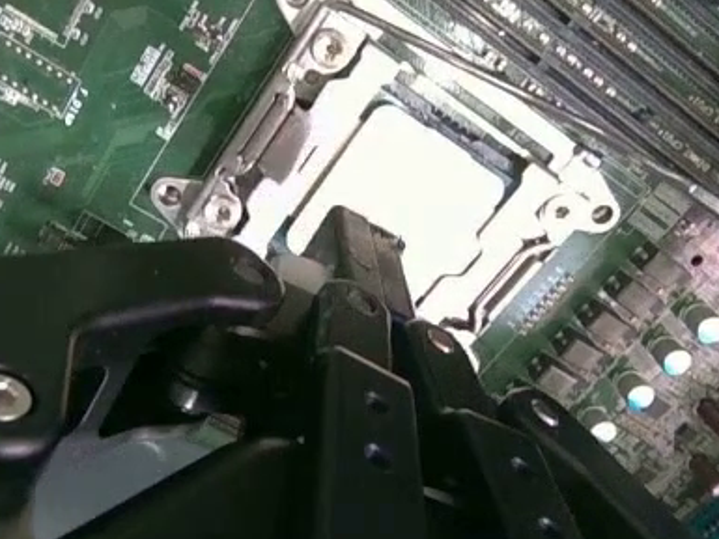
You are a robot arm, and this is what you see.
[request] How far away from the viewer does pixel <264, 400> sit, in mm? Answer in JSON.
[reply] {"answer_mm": 116}
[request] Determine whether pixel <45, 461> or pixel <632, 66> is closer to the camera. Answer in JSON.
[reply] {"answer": "pixel <45, 461>"}
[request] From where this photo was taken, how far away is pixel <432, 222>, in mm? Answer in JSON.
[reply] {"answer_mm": 186}
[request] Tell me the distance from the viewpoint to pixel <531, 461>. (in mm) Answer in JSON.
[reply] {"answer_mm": 100}
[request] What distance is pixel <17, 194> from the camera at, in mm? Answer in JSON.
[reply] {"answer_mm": 179}
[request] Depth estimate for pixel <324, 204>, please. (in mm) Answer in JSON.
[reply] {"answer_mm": 180}
